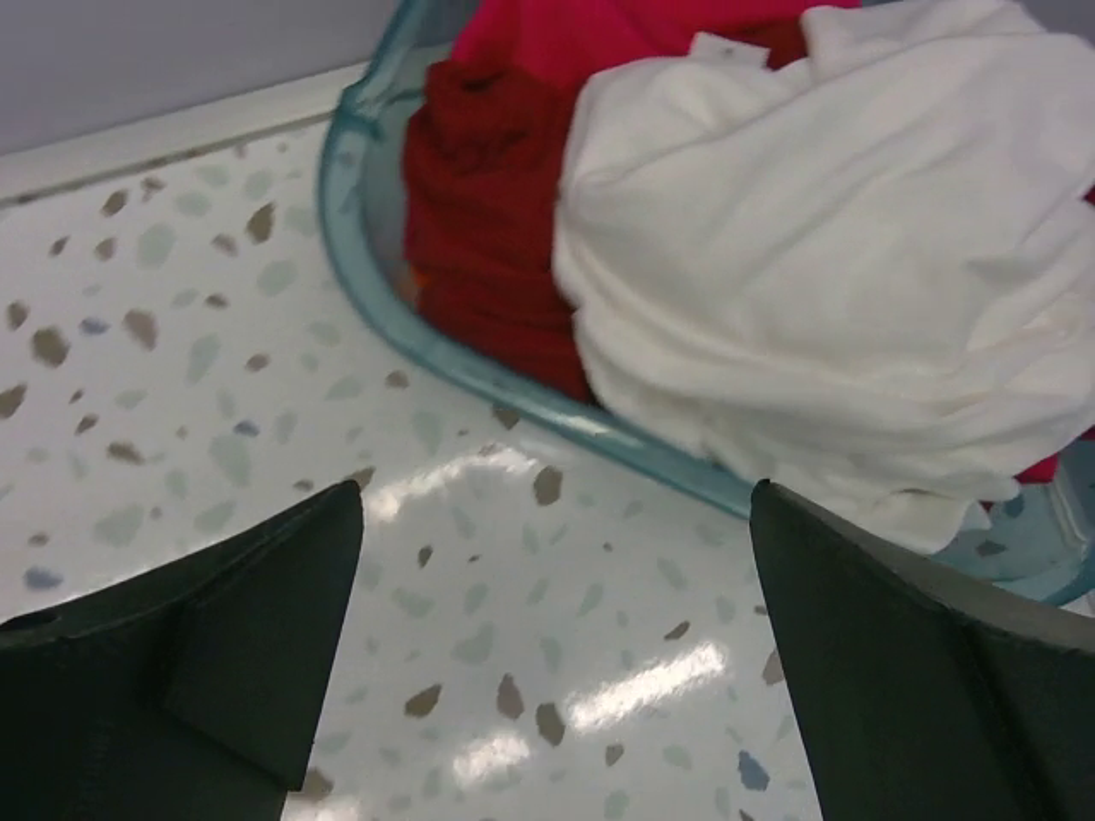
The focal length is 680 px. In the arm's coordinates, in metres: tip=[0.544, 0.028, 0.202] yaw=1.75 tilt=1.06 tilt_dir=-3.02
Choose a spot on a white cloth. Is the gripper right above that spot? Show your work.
White cloth: pixel (827, 257)
Where the gripper would land: (518, 525)
Error right in the image ≈ 0.088 m
Error up in the image ≈ 0.078 m
Image right, in the arm's axes = (cos(yaw), sin(yaw)) = (cos(1.75), sin(1.75)) = (-0.178, 0.984)
Image up, in the arm's axes = (-sin(yaw), cos(yaw)) = (-0.984, -0.178)
Move = error right * image right + error up * image up = 0.088 * (-0.178, 0.984) + 0.078 * (-0.984, -0.178) = (-0.092, 0.073) m
New position = tip + move = (0.544, 0.028) + (-0.092, 0.073) = (0.452, 0.101) m
Length of the move = sqrt((-0.092)^2 + 0.073^2) = 0.117 m
Lined up (within 0.02 m)? 0.117 >= 0.02, so no
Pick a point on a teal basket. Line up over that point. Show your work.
Teal basket: pixel (363, 197)
Where the gripper would land: (518, 525)
Error right in the image ≈ -0.065 m
Error up in the image ≈ 0.120 m
Image right, in the arm's axes = (cos(yaw), sin(yaw)) = (cos(1.75), sin(1.75)) = (-0.178, 0.984)
Image up, in the arm's axes = (-sin(yaw), cos(yaw)) = (-0.984, -0.178)
Move = error right * image right + error up * image up = -0.065 * (-0.178, 0.984) + 0.120 * (-0.984, -0.178) = (-0.107, -0.085) m
New position = tip + move = (0.544, 0.028) + (-0.107, -0.085) = (0.437, -0.057) m
Length of the move = sqrt((-0.107)^2 + (-0.085)^2) = 0.137 m
Lined up before the move (within 0.02 m)? 0.137 >= 0.02, so no
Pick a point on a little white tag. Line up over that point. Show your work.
Little white tag: pixel (716, 43)
Where the gripper would land: (518, 525)
Error right in the image ≈ 0.072 m
Error up in the image ≈ 0.187 m
Image right, in the arm's axes = (cos(yaw), sin(yaw)) = (cos(1.75), sin(1.75)) = (-0.178, 0.984)
Image up, in the arm's axes = (-sin(yaw), cos(yaw)) = (-0.984, -0.178)
Move = error right * image right + error up * image up = 0.072 * (-0.178, 0.984) + 0.187 * (-0.984, -0.178) = (-0.197, 0.038) m
New position = tip + move = (0.544, 0.028) + (-0.197, 0.038) = (0.347, 0.066) m
Length of the move = sqrt((-0.197)^2 + 0.038^2) = 0.201 m
Lined up before the move (within 0.02 m)? 0.201 >= 0.02, so no
